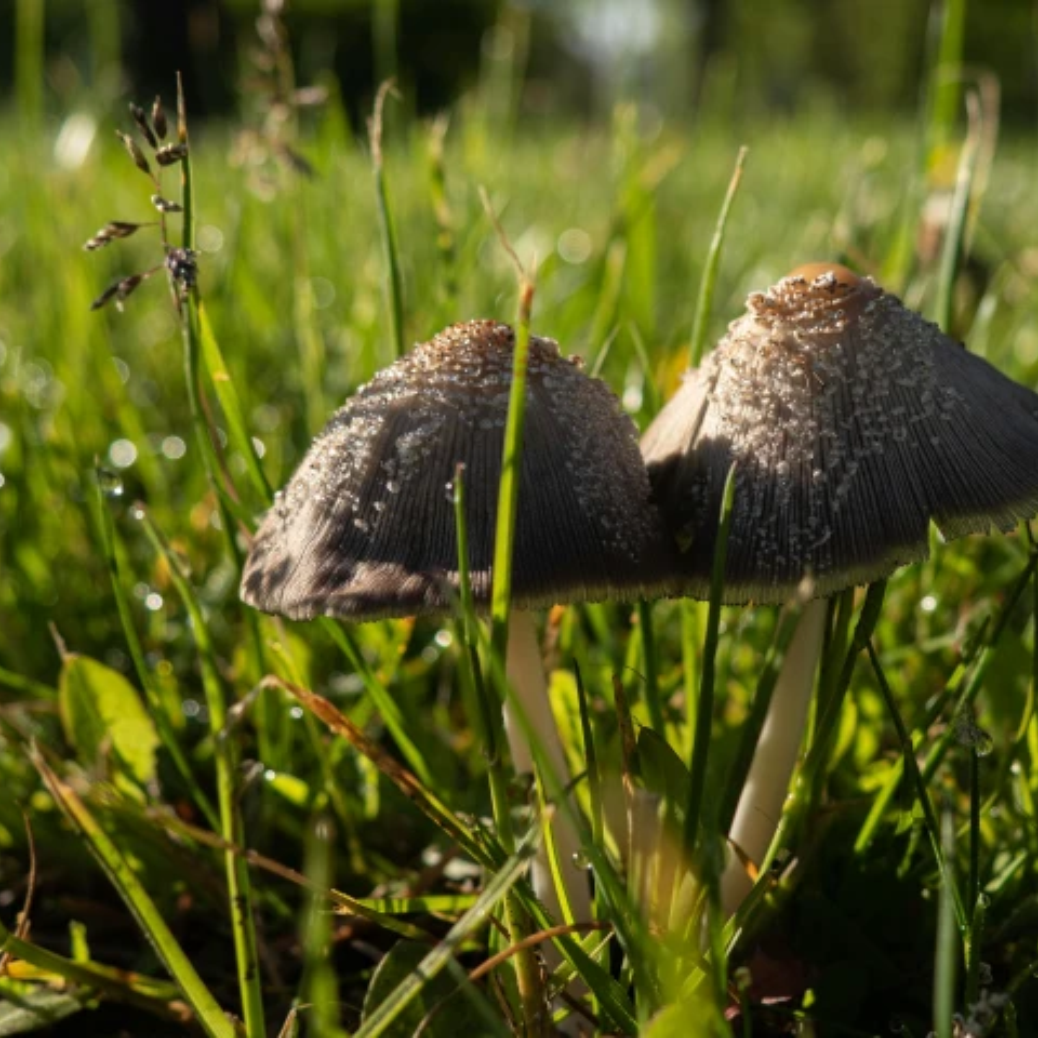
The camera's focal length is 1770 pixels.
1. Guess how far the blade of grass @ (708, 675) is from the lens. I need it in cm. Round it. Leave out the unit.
15
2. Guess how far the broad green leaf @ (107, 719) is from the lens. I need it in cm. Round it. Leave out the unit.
20
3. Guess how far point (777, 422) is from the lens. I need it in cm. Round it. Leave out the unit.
16
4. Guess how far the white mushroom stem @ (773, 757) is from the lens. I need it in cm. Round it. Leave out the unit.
17
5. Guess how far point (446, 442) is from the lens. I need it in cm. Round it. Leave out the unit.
16
